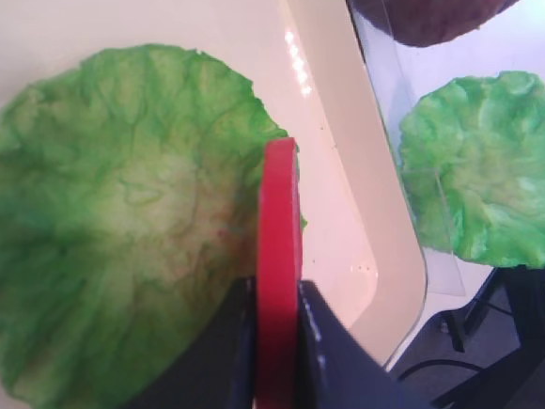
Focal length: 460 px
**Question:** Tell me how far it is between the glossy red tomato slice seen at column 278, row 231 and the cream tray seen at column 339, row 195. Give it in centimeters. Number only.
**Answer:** 14.1

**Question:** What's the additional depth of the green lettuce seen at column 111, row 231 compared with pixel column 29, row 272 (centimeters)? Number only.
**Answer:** 2.1

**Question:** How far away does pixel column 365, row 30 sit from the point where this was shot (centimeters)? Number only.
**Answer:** 23.1

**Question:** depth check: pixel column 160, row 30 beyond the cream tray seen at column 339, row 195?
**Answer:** Nope

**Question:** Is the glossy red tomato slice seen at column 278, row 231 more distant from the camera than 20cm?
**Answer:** Nope

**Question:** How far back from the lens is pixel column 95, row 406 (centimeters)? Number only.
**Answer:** 12.5

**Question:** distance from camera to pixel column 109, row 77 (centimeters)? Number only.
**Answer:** 13.8

